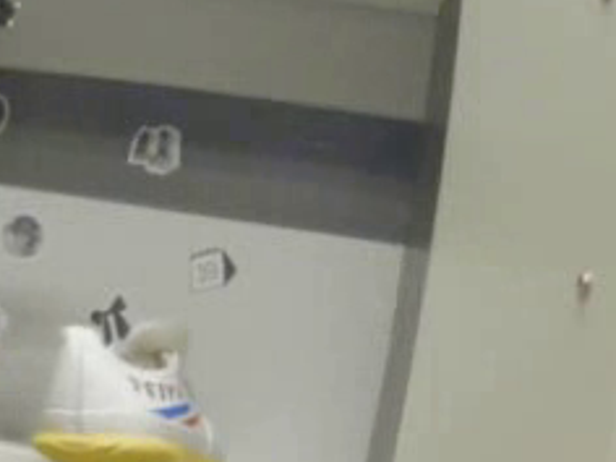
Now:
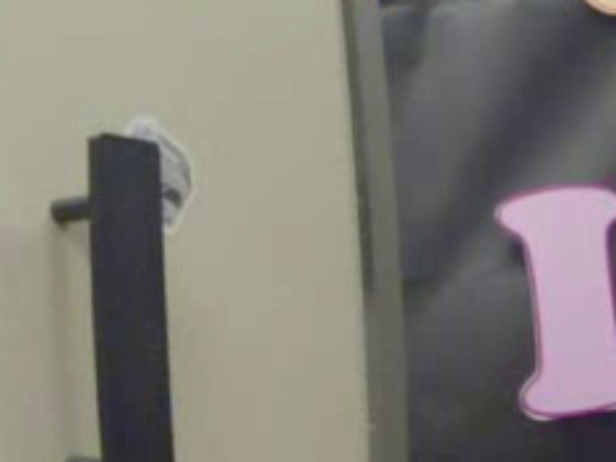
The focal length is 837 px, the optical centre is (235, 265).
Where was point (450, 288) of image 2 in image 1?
hidden
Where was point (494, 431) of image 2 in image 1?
hidden
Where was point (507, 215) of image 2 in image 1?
hidden
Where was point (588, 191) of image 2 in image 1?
out of view
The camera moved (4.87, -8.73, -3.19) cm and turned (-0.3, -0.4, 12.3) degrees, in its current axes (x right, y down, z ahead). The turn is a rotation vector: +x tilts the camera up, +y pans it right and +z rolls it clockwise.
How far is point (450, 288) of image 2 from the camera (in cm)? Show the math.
Same point in image 1: hidden, so can't triangulate
Depth ≈ 106.2 cm
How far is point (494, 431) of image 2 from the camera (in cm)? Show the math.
Same point in image 1: hidden, so can't triangulate
Depth ≈ 102.8 cm
